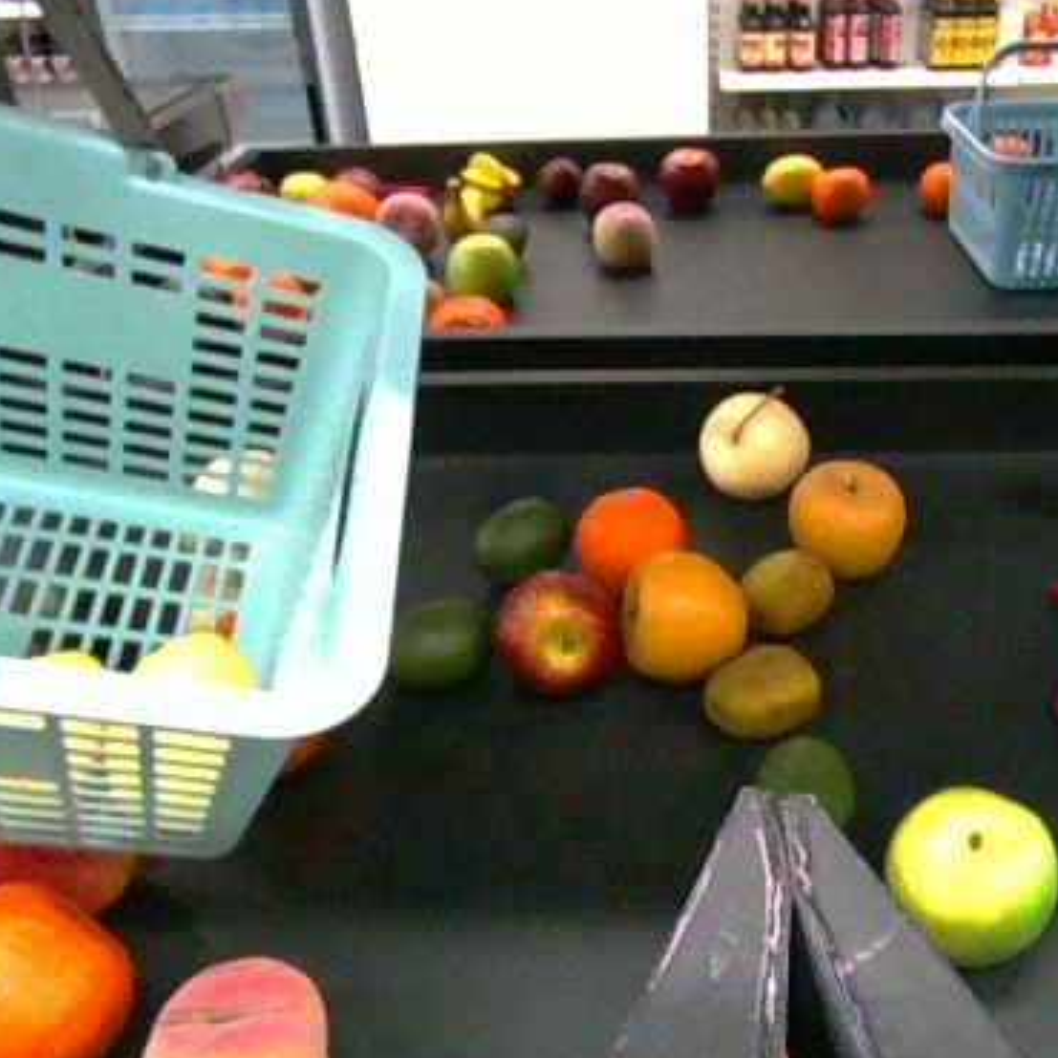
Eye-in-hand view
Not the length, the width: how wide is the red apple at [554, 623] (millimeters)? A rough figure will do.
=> 79 mm
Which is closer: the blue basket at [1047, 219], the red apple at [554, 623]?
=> the red apple
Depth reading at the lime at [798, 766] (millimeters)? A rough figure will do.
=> 622 mm
